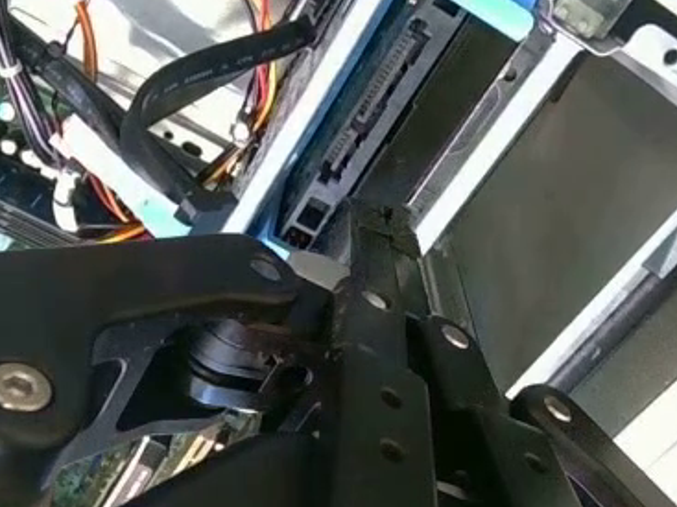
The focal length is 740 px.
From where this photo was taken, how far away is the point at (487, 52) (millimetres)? About 155 millimetres from the camera.
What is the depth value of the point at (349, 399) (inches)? Approximately 3.4 inches.
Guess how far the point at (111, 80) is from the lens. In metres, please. The point at (111, 80) sits about 0.310 metres away.
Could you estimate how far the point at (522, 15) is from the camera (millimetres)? 142 millimetres, roughly.
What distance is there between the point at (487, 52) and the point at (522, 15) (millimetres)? Roughly 15 millimetres in a straight line.
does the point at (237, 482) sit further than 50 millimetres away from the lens Yes.
